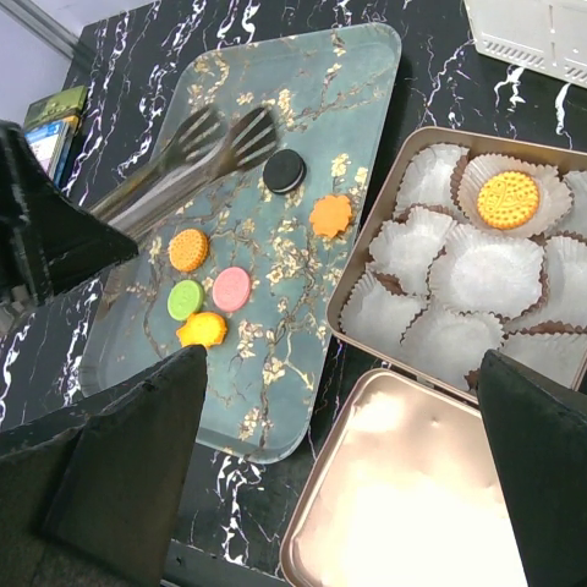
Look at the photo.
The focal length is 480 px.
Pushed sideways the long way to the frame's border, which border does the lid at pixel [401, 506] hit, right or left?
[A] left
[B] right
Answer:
A
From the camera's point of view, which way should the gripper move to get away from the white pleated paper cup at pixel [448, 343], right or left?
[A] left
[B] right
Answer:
A
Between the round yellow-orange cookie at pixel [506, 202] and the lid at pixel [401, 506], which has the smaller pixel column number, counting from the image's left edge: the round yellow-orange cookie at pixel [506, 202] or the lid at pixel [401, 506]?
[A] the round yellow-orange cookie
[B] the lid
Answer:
B
